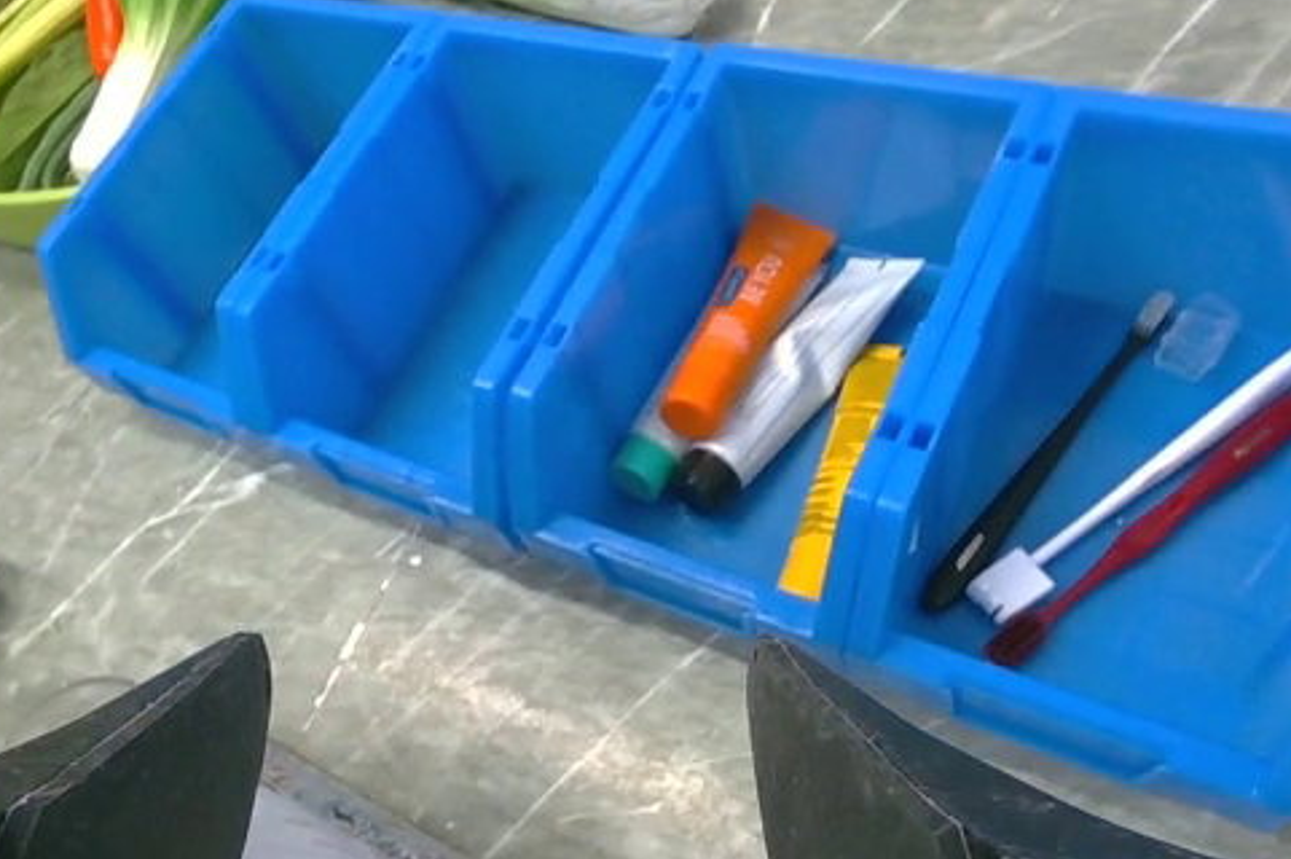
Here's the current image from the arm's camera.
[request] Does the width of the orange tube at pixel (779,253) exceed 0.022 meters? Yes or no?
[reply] Yes
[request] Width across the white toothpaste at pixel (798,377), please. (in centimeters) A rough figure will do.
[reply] Around 4 centimeters
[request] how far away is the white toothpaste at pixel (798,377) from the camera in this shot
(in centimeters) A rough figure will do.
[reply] Around 50 centimeters
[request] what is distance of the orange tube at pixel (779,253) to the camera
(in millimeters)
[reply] Around 524 millimeters
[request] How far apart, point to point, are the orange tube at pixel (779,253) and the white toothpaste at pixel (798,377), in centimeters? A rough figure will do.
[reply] Around 7 centimeters
